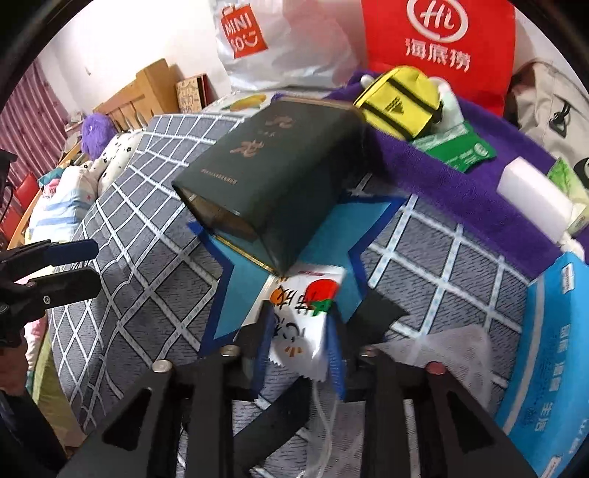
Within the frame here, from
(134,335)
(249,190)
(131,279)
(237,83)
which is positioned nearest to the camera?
(249,190)

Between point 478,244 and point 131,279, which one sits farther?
point 131,279

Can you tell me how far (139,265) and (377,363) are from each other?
19.0cm

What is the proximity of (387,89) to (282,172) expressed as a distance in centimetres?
17.1

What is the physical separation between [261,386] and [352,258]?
0.096 meters

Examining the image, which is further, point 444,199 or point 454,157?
point 454,157

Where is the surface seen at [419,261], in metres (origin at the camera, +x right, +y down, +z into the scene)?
(0.078, 0.007, 0.131)

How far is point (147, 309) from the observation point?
13.7cm

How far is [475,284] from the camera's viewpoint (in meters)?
0.117

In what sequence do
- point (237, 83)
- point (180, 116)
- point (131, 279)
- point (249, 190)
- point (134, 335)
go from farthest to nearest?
point (237, 83) → point (180, 116) → point (131, 279) → point (134, 335) → point (249, 190)

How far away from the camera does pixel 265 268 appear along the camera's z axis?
0.147 m

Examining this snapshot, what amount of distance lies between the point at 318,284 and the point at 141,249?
16.3cm

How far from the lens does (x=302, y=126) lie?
0.124 m

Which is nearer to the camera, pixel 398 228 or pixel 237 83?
pixel 398 228

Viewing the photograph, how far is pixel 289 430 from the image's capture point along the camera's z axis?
0.298 ft

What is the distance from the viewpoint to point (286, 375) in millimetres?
108

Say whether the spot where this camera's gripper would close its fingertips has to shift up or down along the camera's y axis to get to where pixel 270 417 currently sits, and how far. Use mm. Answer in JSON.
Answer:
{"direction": "down", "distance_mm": 52}

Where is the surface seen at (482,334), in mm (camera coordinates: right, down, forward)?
(114, 52, 99)

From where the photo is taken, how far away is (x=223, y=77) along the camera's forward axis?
0.519 m

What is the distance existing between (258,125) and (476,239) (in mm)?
175

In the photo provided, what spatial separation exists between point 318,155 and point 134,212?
0.724 feet

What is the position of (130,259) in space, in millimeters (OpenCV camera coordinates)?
(-156, 9, 167)

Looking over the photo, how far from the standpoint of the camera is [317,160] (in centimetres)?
11.3

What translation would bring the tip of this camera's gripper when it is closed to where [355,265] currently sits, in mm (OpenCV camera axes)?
(34, -27, 9)

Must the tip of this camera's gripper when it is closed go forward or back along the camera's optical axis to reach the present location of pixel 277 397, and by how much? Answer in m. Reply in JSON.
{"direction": "back", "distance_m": 0.027}

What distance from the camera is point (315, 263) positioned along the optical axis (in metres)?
0.143

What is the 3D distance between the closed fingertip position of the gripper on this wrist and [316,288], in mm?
18
